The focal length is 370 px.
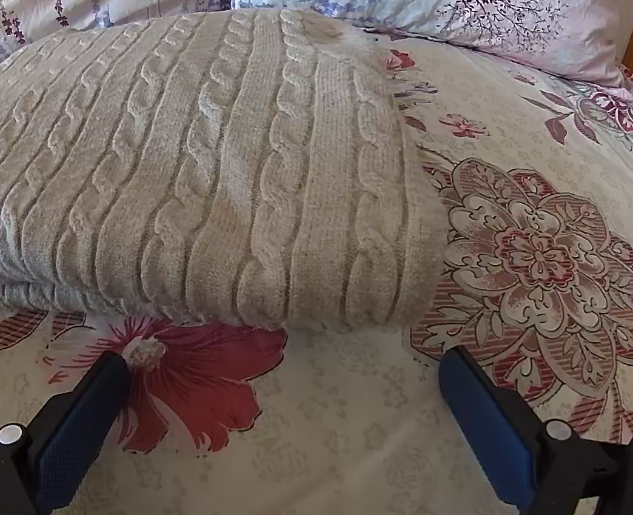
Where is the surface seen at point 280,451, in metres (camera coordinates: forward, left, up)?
(0.092, 0.009, -0.053)

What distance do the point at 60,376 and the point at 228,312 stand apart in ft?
0.228

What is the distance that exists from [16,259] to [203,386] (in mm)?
70

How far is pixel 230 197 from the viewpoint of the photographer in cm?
9.9

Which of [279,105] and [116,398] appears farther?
[279,105]

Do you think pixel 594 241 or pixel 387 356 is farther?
pixel 594 241

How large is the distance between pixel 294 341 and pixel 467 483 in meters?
0.070

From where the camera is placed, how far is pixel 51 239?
0.085 meters

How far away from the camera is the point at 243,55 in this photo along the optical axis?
0.140m

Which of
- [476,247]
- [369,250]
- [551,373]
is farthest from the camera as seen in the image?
[476,247]

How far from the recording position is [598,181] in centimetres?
18.5

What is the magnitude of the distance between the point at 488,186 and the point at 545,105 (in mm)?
148

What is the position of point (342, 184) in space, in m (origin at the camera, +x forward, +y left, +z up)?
(0.099, -0.007, 0.020)

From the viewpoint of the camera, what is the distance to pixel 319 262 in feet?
0.283

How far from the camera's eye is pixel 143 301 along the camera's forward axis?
92 mm

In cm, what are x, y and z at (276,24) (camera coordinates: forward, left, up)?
(16.7, 1.9, 12.1)

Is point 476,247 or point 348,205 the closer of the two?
point 348,205

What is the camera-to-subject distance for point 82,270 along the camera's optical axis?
0.086 metres

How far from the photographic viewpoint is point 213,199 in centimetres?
9.8

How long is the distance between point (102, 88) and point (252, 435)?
0.138m

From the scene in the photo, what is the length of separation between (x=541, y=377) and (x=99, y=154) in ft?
0.560

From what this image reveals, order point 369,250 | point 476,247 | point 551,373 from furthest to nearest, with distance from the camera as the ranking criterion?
point 476,247
point 551,373
point 369,250

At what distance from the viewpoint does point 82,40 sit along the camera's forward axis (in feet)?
0.511
